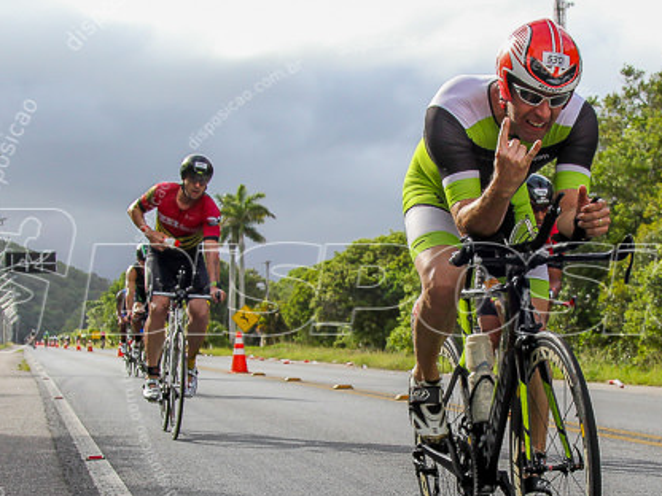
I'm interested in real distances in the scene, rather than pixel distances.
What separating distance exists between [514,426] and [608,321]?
2487 cm

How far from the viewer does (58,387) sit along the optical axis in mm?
18737

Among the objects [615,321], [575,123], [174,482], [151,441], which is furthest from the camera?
[615,321]

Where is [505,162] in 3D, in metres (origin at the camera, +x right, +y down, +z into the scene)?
(0.58, -0.28, 3.73)

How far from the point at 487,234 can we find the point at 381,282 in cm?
4879

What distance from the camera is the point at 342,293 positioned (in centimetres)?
5862

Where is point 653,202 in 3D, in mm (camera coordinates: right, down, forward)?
(10570, -1492, 36415)

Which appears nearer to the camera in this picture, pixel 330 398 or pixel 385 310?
pixel 330 398

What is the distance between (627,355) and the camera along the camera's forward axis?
26.5 metres

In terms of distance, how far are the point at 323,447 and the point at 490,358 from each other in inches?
189

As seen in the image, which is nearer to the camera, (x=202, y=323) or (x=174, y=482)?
(x=174, y=482)

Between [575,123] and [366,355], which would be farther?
[366,355]

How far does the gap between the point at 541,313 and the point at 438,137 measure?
79 centimetres

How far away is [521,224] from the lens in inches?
176

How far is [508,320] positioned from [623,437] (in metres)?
5.93

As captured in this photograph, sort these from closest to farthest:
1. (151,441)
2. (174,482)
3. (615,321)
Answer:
(174,482) → (151,441) → (615,321)

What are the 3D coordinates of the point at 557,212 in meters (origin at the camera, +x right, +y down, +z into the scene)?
(0.84, -0.13, 4.15)

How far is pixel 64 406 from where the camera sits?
13.7 m

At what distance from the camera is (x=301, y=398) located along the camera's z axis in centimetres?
1532

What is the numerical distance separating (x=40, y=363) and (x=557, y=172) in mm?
33313

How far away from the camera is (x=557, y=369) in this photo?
12.5ft

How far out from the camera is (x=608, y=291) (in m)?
28.1

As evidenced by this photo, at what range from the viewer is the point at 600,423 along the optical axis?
36.3 feet
